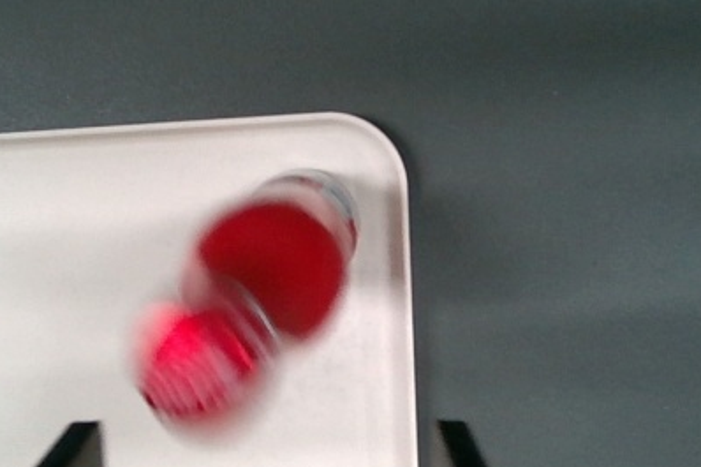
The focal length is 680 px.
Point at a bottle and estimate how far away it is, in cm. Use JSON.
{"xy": [268, 263], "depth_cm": 19.1}
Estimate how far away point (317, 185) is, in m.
0.300
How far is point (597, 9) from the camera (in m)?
0.295
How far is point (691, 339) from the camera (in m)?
0.308
